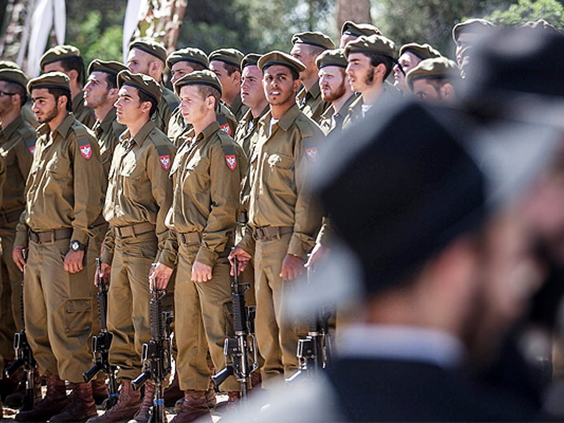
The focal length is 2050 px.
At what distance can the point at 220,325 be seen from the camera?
12516 millimetres

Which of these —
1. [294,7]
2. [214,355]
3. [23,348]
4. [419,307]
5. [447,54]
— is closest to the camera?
[419,307]

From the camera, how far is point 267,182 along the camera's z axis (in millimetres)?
11945

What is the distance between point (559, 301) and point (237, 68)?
512 inches

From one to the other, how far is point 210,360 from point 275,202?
2.25 meters

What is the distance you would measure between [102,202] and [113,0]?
38451 millimetres

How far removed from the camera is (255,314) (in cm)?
1235

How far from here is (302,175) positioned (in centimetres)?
1180

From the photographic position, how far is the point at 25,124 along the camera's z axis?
1653cm

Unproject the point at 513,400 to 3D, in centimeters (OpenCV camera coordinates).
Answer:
(31, 25, 271)

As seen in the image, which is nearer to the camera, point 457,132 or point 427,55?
point 457,132

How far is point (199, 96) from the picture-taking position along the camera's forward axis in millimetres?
12977

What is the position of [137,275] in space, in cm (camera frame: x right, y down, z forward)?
(-95, 42, 1347)

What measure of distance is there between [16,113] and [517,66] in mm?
13949

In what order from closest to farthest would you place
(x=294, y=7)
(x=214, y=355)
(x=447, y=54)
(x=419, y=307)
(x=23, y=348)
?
(x=419, y=307), (x=214, y=355), (x=23, y=348), (x=447, y=54), (x=294, y=7)

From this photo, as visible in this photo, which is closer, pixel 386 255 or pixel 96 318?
pixel 386 255

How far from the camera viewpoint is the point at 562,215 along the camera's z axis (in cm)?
268

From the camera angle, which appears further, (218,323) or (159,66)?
(159,66)

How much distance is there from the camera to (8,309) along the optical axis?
53.5ft

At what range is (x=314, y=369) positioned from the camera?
10.8 meters

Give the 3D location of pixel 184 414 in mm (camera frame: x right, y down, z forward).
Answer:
(-608, 1273, 12867)

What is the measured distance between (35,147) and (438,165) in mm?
13055

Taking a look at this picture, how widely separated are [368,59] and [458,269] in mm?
9328
